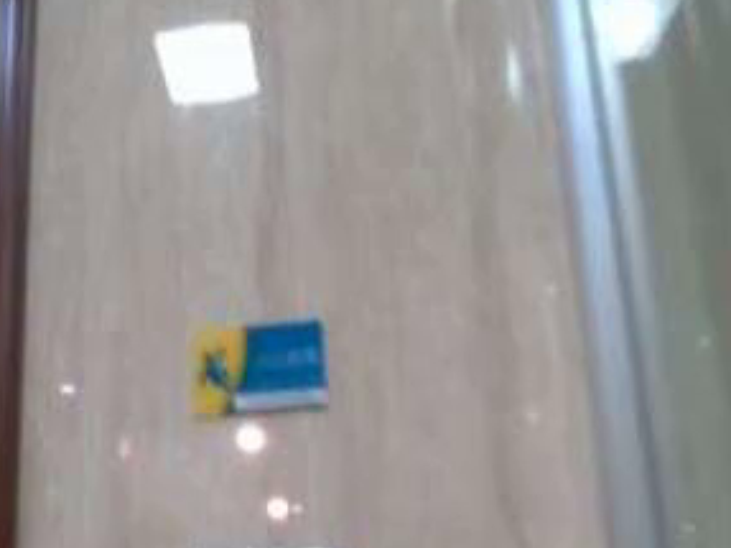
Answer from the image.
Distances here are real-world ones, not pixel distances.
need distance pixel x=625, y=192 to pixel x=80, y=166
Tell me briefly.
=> Estimated: 495 mm.
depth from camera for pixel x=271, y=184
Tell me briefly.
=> Its depth is about 783 mm.
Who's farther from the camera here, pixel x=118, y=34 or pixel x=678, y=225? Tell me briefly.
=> It's pixel x=118, y=34.
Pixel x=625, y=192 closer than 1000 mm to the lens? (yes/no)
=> Yes.
